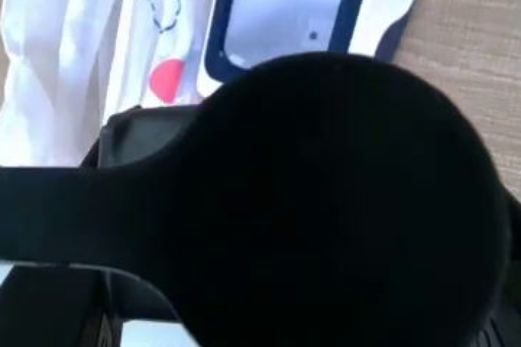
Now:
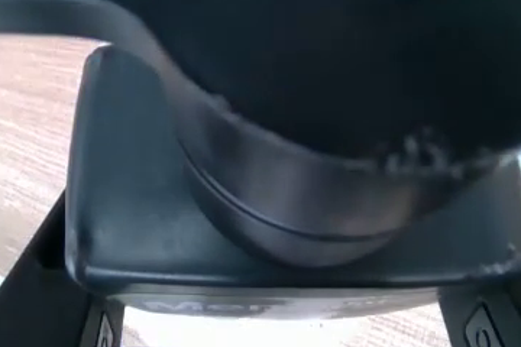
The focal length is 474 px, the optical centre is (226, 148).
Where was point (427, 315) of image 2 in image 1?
hidden
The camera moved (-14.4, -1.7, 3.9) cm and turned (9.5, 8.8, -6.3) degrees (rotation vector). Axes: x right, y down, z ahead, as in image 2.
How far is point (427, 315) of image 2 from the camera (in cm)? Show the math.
In image 1: hidden, so can't triangulate
Depth ≈ 25.0 cm
